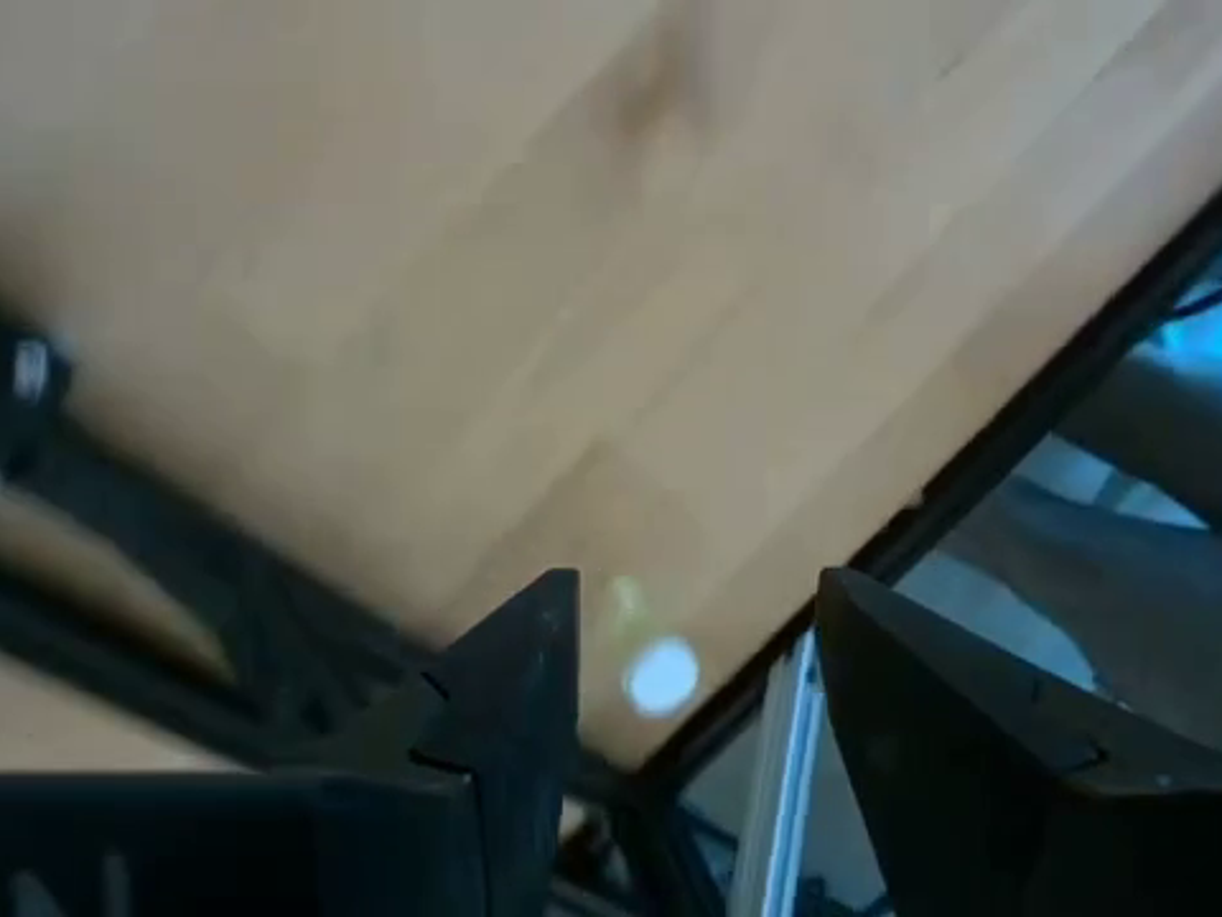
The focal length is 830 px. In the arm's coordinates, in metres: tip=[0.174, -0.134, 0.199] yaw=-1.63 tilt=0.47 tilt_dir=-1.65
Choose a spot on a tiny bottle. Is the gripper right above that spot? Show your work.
Tiny bottle: pixel (660, 673)
Going straight down, the gripper lands at: (369, 337)
Gap right in the picture: about 0.115 m
Gap up in the picture: about -0.168 m
Picture right, in the arm's axes = (cos(yaw), sin(yaw)) = (cos(-1.63), sin(-1.63)) = (-0.059, -0.998)
Picture up, in the arm's axes = (-sin(yaw), cos(yaw)) = (0.998, -0.059)
Move = gap right * picture right + gap up * picture up = 0.115 * (-0.059, -0.998) + (-0.168) * (0.998, -0.059) = (-0.174, -0.105) m
Goal = tip + move = (0.174, -0.134) + (-0.174, -0.105) = (0.000, -0.239) m
Length of the move = sqrt((-0.174)^2 + (-0.105)^2) = 0.203 m
Lined up (within 0.02 m)? 0.203 >= 0.02, so no
